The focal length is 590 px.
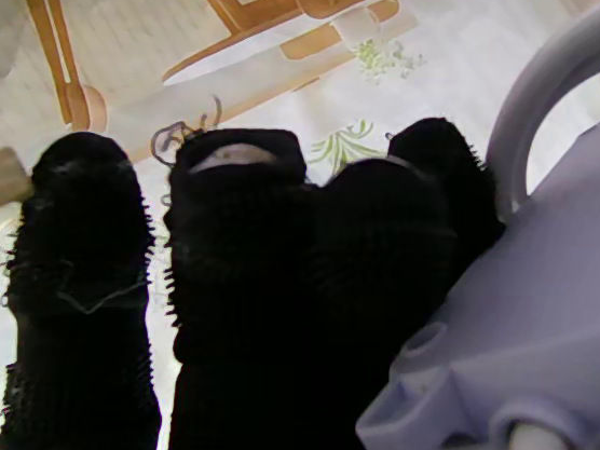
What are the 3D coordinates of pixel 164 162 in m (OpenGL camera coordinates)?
(-0.115, 0.056, -0.534)

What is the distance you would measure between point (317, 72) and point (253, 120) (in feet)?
0.277

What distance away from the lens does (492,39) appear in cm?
63.8

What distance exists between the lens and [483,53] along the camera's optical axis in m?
0.630

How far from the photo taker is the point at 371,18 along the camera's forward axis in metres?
0.604

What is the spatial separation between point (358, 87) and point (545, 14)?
0.904 feet

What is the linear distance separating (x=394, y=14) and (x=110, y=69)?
29.0 cm

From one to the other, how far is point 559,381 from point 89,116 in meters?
0.516

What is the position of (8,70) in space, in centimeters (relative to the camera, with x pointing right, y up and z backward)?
(-23.7, 12.9, -51.1)

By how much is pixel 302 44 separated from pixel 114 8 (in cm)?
17.3

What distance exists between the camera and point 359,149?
0.580m

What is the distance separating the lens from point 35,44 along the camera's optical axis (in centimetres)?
52.0

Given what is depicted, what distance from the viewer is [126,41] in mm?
542

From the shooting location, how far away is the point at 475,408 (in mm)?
73

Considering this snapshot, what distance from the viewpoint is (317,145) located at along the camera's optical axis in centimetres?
57.0

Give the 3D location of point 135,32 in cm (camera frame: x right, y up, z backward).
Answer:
(-14.6, 17.5, -54.4)

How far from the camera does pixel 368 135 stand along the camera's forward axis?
1.913 ft
